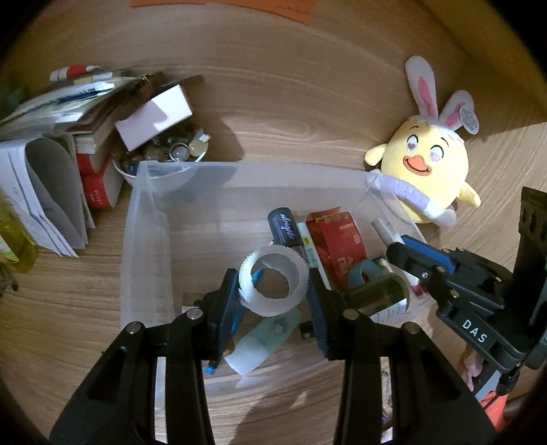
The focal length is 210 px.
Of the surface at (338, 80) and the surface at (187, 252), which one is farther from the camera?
the surface at (338, 80)
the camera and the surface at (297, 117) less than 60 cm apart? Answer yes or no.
yes
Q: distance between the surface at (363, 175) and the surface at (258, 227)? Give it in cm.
13.5 cm
